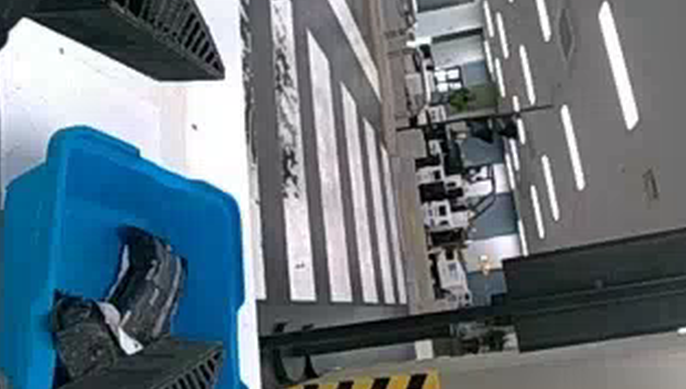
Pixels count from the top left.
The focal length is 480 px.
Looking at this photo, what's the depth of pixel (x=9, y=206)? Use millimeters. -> 366 millimeters
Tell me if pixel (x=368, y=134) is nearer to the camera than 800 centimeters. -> yes
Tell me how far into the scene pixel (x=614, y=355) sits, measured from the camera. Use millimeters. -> 2088 millimeters
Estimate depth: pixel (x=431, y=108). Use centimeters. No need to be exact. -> 807 centimeters
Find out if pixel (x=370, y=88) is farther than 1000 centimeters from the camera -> no
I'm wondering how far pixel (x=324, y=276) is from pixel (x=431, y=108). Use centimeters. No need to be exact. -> 538 centimeters
